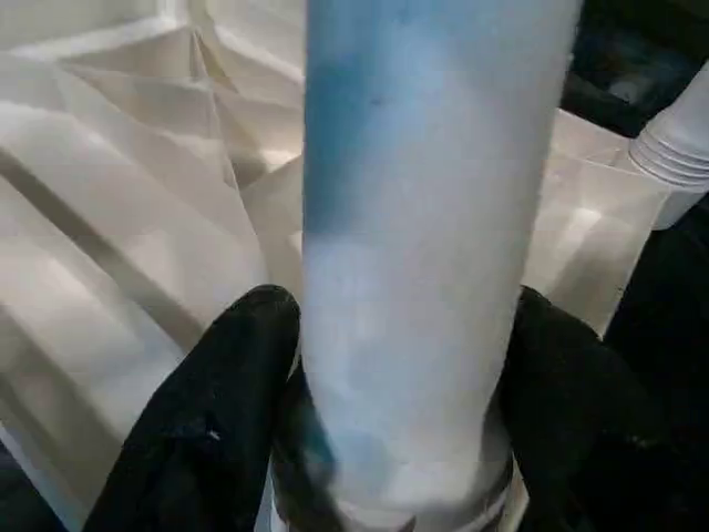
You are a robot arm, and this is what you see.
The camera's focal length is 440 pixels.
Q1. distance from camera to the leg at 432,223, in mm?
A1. The camera is 66 millimeters from the leg at 432,223.

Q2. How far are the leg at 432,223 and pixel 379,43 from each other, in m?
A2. Roughly 0.026 meters.

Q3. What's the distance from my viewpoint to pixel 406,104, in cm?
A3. Pixel 406,104 sits about 6.1 centimeters away.

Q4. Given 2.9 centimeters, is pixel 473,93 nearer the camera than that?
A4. nope

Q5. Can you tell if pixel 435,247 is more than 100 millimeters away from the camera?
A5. nope

